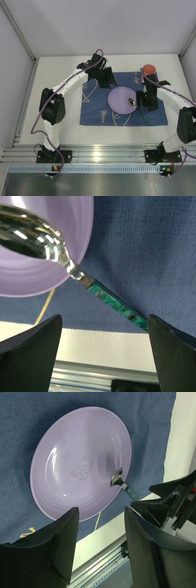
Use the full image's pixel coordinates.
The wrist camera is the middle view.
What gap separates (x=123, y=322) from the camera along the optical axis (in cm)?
22.2

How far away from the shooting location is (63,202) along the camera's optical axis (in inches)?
5.51

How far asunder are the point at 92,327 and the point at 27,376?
0.153 metres

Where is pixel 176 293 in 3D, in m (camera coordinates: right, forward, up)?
(0.082, 0.180, 0.000)

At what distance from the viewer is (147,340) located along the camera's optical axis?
24.3 centimetres

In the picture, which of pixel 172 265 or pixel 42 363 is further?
pixel 172 265

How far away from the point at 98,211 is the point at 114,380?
298 millimetres

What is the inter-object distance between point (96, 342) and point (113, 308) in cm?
10.2

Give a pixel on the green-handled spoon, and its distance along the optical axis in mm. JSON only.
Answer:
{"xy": [70, 269], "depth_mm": 154}

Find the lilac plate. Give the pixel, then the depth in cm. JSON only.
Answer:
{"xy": [18, 273], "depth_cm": 19.7}

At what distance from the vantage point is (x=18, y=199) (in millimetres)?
150

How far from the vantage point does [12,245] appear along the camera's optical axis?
129mm

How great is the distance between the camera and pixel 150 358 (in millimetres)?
271

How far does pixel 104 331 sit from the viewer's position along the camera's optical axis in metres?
0.249

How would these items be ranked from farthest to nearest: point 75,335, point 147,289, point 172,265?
point 75,335, point 147,289, point 172,265

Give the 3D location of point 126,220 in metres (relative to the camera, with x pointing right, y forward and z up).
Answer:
(0.024, 0.145, 0.061)

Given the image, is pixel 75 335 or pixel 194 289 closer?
pixel 194 289

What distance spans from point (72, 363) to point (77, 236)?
0.255m

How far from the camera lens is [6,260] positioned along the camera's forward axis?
19.4cm
